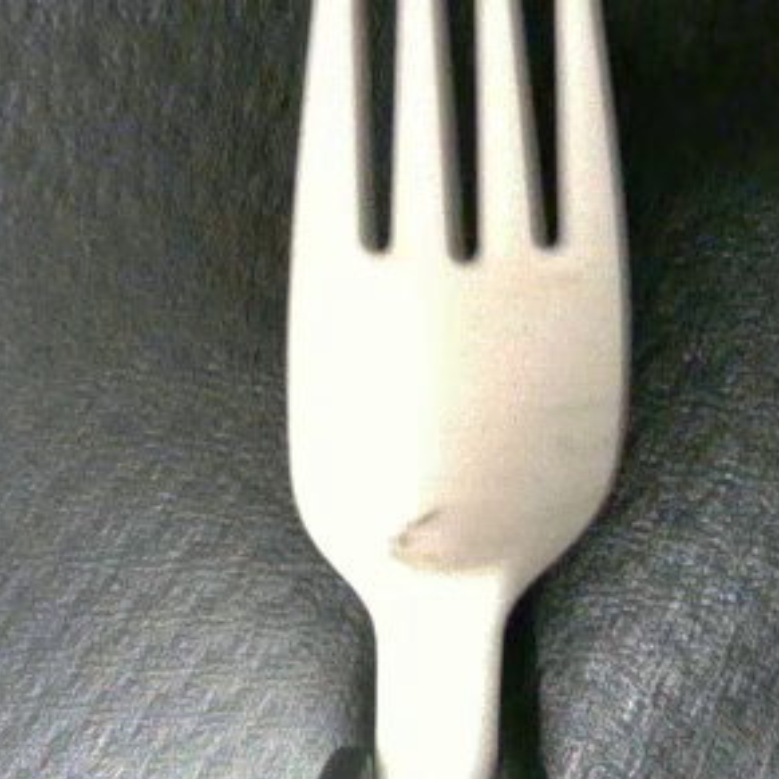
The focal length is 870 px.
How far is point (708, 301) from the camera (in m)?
0.072
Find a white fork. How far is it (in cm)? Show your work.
Location: (456, 357)
Opposite edges: (293, 476), (609, 485)
Apparent size = sqrt((609 - 293)**2 + (485 - 476)**2) = 316 px
Real size ~ 2.8 cm
Distance from the camera = focal length * real size / apparent size = 870 * 2.8 / 316 = 7.7 cm
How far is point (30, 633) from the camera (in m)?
0.095
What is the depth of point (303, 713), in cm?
9.6
